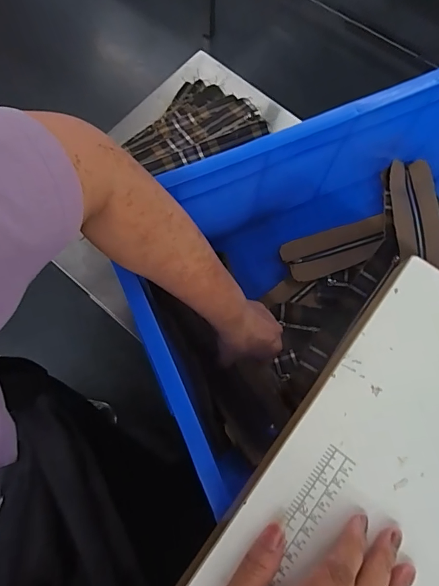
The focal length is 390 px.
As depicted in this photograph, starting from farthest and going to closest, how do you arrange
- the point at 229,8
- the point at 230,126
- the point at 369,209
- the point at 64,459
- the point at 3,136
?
the point at 229,8 → the point at 369,209 → the point at 230,126 → the point at 64,459 → the point at 3,136

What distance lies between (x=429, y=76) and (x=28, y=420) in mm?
573

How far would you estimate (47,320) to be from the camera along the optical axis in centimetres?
90.9

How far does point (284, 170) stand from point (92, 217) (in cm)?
26.9

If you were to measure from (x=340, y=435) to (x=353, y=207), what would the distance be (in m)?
0.452

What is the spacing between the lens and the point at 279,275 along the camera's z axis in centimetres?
59.9

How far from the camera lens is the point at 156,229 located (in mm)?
337

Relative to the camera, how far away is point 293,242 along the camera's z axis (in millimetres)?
610

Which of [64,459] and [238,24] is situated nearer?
[64,459]

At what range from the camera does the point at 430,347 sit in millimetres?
316

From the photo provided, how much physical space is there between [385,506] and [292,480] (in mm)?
68

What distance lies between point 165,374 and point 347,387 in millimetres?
168

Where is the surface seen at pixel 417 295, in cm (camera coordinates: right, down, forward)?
(16.5, 0.2, 32.8)

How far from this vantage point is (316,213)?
0.632m

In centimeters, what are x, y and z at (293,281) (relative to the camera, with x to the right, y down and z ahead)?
(11.1, -1.7, 59.2)

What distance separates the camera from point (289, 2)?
1281 mm

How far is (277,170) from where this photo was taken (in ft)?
1.598

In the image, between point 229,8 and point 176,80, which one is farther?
point 229,8

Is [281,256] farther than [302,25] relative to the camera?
No

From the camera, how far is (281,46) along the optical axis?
142.8 cm

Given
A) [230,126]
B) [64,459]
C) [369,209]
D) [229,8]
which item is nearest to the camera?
[64,459]

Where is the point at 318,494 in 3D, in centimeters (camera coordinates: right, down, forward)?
(7.1, 14.5, 28.1)

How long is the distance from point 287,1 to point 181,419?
1.426m
